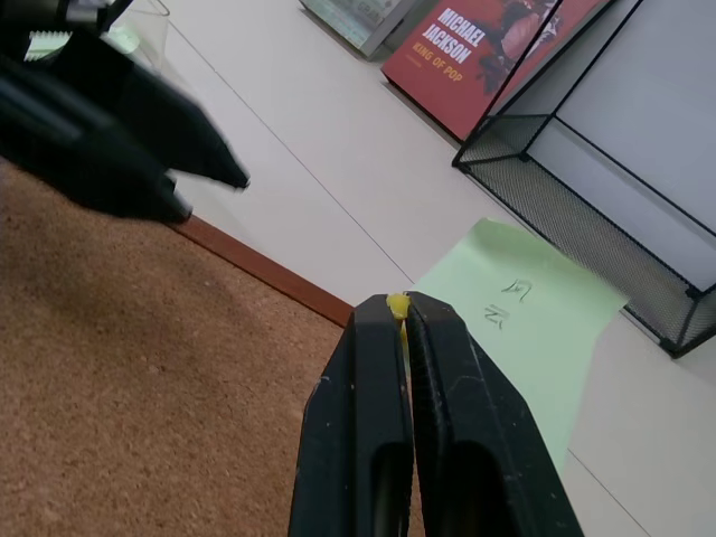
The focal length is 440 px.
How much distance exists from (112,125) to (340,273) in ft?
0.606

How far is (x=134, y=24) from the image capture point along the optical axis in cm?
36.5

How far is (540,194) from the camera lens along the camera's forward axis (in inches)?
20.75

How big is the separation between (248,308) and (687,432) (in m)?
0.341

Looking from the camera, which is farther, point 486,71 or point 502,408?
point 486,71

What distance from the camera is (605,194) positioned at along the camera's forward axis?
54.5 centimetres

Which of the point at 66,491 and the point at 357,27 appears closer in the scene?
the point at 66,491

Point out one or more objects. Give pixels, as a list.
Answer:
- green note (527, 318)

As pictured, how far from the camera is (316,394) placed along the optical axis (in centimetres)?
6.7

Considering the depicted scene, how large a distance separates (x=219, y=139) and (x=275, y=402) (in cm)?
11.7

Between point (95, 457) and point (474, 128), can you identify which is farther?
point (474, 128)

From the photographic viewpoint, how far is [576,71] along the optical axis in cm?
54.2

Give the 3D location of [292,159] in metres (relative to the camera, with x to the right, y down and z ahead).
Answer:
(-0.051, -0.093, 0.372)

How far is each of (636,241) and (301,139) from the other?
1.399 feet

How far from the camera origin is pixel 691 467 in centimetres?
30.4

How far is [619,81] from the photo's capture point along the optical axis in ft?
1.714

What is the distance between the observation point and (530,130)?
56.7 centimetres

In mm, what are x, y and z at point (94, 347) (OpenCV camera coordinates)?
(-110, 33, 184)
